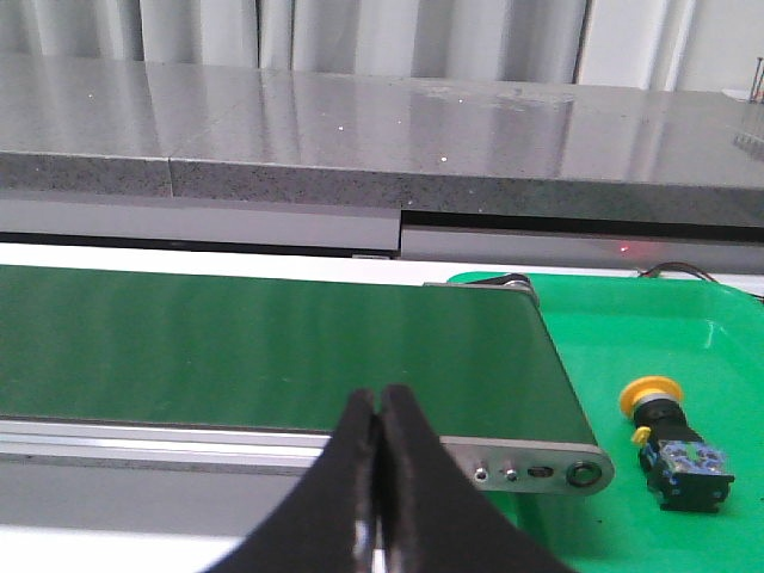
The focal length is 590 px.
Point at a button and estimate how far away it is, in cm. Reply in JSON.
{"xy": [671, 443], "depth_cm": 33.3}
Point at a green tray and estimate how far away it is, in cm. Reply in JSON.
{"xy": [669, 334], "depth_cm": 49.8}
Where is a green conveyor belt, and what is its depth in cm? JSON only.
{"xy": [275, 346], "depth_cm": 33.3}
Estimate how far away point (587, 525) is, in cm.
31.6
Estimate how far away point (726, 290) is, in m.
0.506
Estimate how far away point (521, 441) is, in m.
0.272
